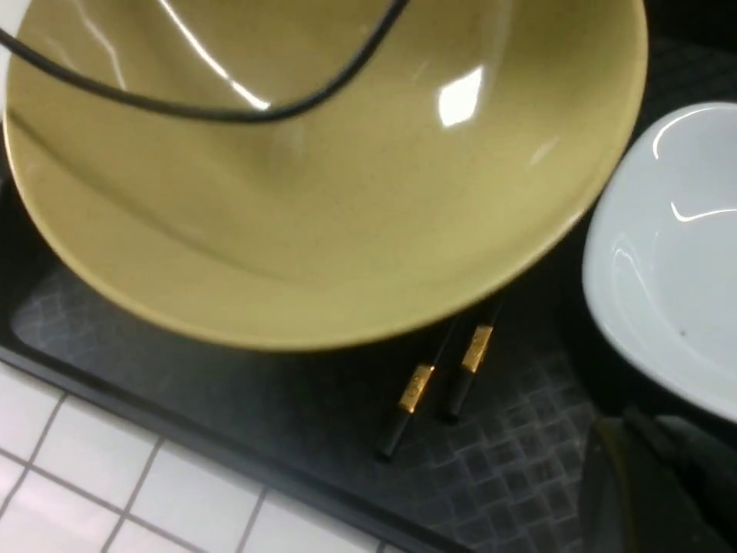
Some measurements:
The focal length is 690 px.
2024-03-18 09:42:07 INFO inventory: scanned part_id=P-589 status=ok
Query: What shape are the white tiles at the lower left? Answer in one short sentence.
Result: The tiles are square.
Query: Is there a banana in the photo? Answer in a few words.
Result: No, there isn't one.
Query: How far into the scene is the spot at (543,525), counting from the camera, in centimeters? A rough figure will do. Tell me briefly.
Result: The camera is 24 centimetres from the spot at (543,525).
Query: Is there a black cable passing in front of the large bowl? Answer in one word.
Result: Yes
Query: Can you tell how far the black chopsticks at pixel (475,352) is from the camera, in centimeters? A rough figure will do. Tell me briefly.
Result: Approximately 27 centimetres.
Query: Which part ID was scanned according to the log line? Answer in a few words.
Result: P-589
